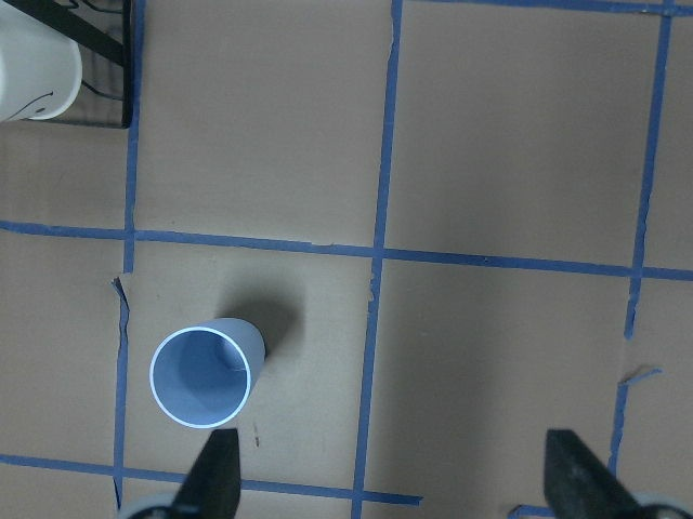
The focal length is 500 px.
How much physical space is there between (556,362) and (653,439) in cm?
12.0

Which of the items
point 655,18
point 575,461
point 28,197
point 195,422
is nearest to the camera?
point 575,461

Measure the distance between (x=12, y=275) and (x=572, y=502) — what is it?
0.536 m

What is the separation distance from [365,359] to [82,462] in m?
0.304

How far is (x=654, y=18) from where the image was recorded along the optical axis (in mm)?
450

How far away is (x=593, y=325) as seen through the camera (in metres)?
0.471

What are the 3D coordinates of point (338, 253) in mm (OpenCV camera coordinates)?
(-12, -5, 477)

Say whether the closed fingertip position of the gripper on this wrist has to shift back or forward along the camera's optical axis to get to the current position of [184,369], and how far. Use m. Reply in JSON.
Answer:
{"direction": "forward", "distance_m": 0.274}

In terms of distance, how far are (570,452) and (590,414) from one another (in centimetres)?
40.0

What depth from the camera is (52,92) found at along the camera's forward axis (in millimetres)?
388

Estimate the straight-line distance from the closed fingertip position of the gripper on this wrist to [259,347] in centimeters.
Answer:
31.4

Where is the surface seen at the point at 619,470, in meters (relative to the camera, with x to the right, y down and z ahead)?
(0.258, 0.205, 0.480)

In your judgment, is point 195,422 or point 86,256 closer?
point 195,422

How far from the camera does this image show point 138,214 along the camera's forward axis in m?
0.482

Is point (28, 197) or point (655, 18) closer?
point (655, 18)

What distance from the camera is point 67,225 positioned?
0.486 metres

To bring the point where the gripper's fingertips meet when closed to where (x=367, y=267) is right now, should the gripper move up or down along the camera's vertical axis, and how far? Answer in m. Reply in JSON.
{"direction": "up", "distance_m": 0.050}

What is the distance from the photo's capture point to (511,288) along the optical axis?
472 mm

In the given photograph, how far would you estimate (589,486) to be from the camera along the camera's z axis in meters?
0.118

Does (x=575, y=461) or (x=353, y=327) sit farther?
(x=353, y=327)

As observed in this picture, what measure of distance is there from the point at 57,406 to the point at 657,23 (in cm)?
67.7

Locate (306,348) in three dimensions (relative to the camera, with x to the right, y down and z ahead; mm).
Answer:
(-43, 87, 485)

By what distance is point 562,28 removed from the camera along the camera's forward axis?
1.488 feet

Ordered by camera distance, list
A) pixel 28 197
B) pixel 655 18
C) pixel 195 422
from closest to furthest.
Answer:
pixel 195 422 → pixel 655 18 → pixel 28 197

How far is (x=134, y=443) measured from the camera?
49.9 centimetres

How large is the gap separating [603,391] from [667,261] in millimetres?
136

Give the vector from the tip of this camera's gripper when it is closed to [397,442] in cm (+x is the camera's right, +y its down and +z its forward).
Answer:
(3.4, 12.1, 32.7)
